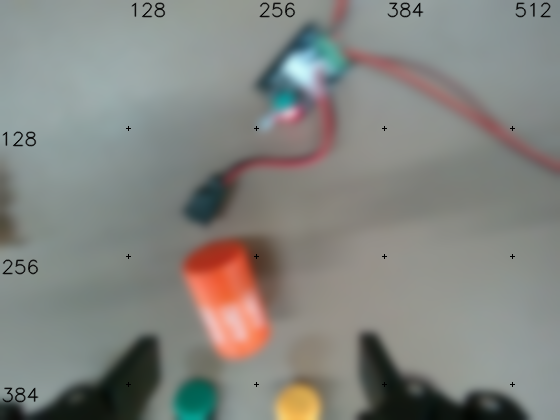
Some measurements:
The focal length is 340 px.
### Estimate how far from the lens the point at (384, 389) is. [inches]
4.5 inches

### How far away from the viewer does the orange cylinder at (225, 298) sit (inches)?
9.3 inches

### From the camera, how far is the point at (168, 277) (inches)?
11.3 inches

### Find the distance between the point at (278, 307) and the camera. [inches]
11.3 inches

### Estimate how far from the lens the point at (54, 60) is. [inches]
8.6 inches

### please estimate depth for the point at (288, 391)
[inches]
12.2 inches

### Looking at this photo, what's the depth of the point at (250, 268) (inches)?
10.8 inches

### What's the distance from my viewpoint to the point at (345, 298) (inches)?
10.9 inches

